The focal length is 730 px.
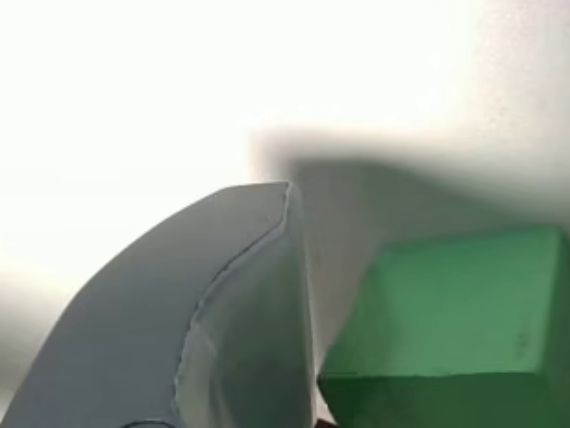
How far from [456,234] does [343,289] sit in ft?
0.107

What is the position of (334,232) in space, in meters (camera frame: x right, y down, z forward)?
(0.011, 0.004, 0.159)

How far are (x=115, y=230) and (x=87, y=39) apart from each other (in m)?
0.051

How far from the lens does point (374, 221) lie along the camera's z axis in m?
0.153

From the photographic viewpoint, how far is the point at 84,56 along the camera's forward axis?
15.6 cm

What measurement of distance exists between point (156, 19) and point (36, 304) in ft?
0.358

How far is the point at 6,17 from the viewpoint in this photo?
0.158 m

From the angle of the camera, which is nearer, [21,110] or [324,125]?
[324,125]

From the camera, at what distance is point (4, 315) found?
22.6 cm

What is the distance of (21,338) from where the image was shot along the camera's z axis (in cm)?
23.0

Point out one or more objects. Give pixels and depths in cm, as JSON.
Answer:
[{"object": "green cube", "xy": [461, 334], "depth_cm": 11.9}]

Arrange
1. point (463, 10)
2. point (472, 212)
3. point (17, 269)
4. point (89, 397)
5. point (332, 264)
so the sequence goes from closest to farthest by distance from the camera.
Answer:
1. point (89, 397)
2. point (463, 10)
3. point (472, 212)
4. point (332, 264)
5. point (17, 269)

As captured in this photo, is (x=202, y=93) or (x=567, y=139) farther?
(x=202, y=93)

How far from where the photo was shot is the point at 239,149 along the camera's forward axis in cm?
15.5

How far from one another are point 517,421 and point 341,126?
6.4 cm

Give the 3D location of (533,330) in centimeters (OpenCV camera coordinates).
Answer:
(4.0, 1.9, 11.3)

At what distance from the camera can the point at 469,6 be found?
0.397ft

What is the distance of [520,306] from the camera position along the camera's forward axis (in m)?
0.119
